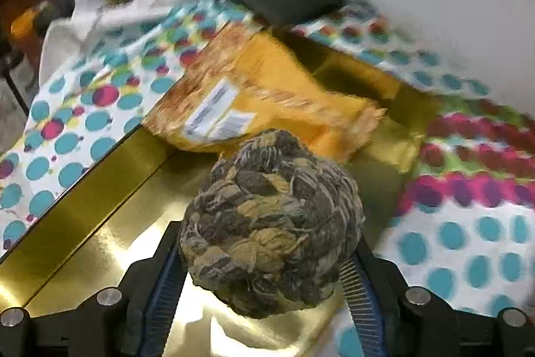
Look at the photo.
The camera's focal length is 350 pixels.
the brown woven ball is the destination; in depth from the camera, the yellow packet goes closer
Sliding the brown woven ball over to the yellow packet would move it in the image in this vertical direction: up.
